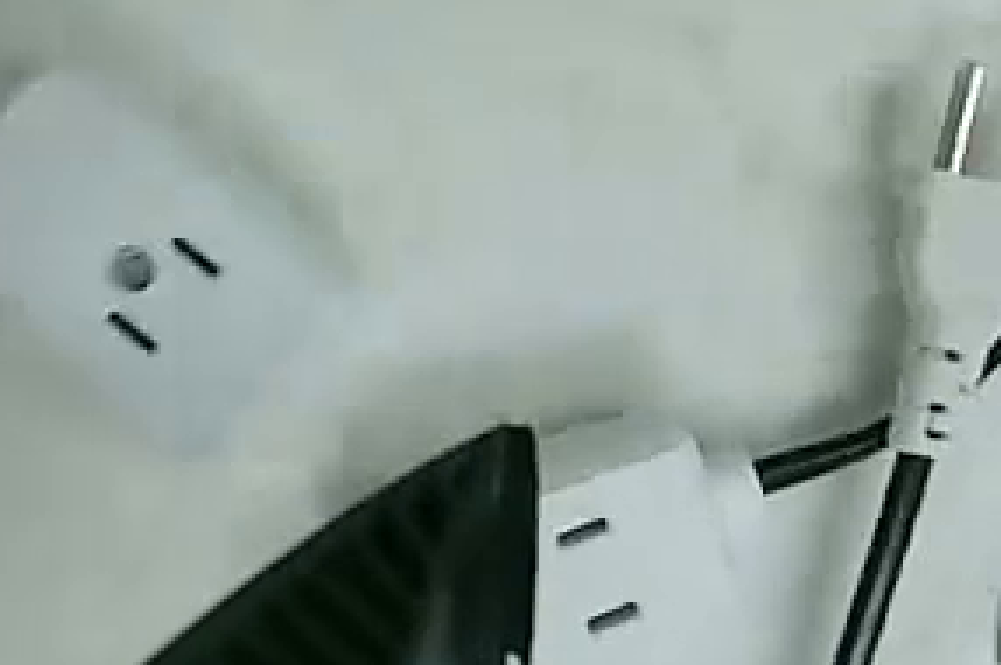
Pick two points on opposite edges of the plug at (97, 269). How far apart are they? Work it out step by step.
True span: about 3.0 cm
Endpoints: (41, 333), (194, 160)
Apparent span = sqrt((194 - 41)^2 + (333 - 160)^2) = 231 px
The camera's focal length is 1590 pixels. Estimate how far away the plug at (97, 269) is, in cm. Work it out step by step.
Distance = focal length * true span / apparent span = 1590 * 3.0 / 231 = 20.6 cm
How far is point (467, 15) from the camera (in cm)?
21.3
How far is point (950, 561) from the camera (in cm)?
22.8
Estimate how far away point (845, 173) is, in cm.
22.1
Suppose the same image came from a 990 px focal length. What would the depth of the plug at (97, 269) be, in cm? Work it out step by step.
Distance = focal length * true span / apparent span = 990 * 3.0 / 231 = 12.9 cm
